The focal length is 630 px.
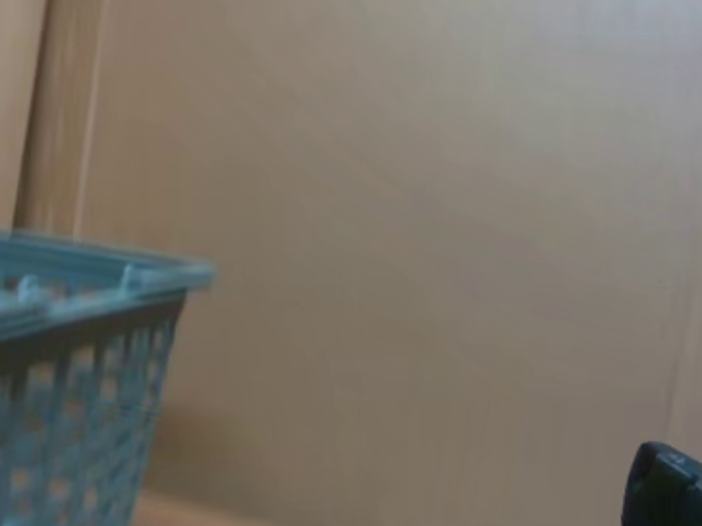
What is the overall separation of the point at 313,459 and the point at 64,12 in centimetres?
62.0

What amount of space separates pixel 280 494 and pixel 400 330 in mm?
231

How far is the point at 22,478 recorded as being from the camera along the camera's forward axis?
0.923 ft

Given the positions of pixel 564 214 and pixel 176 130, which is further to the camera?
pixel 176 130

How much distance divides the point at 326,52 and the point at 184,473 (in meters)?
0.503

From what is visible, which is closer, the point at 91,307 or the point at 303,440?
the point at 91,307

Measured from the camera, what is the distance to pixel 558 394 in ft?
2.067

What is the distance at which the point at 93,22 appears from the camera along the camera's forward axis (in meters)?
0.737

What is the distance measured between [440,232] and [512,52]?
18.7 cm

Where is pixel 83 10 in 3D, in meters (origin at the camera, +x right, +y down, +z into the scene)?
(-0.330, -0.313, 0.740)

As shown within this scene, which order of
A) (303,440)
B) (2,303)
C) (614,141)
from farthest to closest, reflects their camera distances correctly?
(303,440), (614,141), (2,303)

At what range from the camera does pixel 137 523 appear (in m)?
0.621

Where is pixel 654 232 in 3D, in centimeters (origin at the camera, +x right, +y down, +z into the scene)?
(27.8, -2.9, 60.6)

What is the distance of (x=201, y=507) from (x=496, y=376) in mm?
349

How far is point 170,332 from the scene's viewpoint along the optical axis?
1.443 ft

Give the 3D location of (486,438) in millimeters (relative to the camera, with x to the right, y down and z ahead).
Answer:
(134, 176, 646)

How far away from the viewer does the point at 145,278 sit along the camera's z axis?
0.343 meters

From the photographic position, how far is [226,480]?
2.330 ft

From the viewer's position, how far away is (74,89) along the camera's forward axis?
745 millimetres

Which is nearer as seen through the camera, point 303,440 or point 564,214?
point 564,214

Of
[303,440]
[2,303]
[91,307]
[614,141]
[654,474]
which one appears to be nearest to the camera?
[654,474]

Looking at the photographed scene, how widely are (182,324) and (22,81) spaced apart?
1.215 feet

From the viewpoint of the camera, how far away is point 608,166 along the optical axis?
24.07 inches
